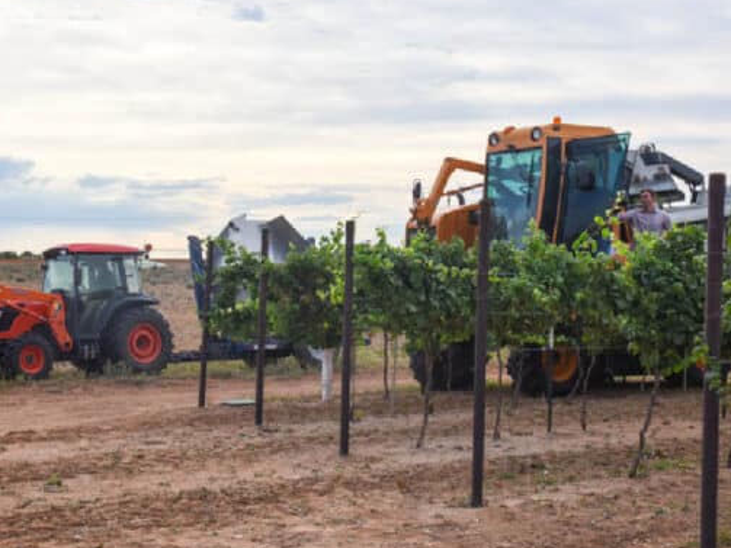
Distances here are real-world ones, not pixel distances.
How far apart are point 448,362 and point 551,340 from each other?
352 cm

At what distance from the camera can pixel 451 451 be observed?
12.8 m

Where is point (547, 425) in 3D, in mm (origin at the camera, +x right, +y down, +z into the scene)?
(2207, 1836, 14602)

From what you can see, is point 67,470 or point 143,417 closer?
point 67,470

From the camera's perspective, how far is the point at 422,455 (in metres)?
12.5

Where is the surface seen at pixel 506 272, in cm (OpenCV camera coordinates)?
(175, -2, 1493)

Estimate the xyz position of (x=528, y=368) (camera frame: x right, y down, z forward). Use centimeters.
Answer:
(234, 136, 1731)

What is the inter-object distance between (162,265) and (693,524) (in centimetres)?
1561

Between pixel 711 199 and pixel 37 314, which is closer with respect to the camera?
pixel 711 199

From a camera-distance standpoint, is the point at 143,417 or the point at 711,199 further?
the point at 143,417

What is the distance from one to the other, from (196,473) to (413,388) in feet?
28.5

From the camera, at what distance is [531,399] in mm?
17600

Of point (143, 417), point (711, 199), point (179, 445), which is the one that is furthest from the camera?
point (143, 417)

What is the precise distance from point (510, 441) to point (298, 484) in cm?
354

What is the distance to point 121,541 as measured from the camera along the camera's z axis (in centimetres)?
863

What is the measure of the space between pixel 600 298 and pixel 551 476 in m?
2.32

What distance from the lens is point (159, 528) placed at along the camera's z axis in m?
9.03

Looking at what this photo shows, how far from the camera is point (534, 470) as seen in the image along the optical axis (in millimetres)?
11608

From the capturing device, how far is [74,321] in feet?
65.6

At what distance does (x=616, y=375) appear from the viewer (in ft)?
60.2

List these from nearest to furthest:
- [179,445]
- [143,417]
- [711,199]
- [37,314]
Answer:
[711,199]
[179,445]
[143,417]
[37,314]

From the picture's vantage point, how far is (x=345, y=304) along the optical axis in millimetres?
12040

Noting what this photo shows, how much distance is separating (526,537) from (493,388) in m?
10.6
